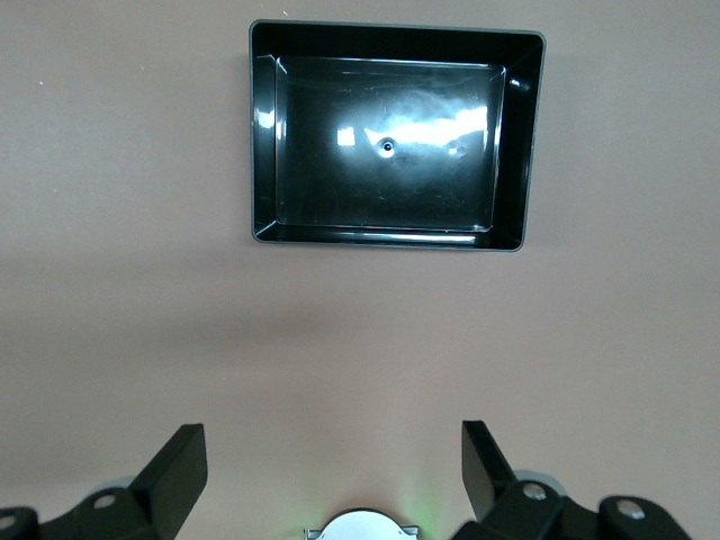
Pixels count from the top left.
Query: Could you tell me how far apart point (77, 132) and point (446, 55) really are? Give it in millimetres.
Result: 504
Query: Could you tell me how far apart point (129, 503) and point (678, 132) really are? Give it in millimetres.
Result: 719
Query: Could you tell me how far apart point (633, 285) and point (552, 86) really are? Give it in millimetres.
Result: 305
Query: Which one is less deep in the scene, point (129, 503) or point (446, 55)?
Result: point (129, 503)
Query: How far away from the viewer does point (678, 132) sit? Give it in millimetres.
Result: 580
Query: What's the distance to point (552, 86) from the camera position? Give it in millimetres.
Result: 570
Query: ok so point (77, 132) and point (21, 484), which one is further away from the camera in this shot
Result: point (21, 484)
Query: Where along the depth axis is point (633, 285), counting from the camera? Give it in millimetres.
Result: 626
